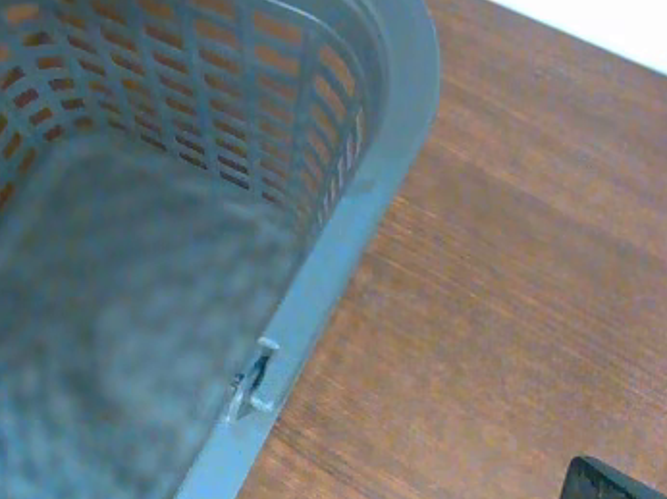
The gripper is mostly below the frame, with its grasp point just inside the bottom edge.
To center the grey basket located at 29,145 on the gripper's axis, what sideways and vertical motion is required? Left by 17.5 centimeters; down by 4.9 centimeters.
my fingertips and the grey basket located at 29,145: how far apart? 44.2 centimeters.
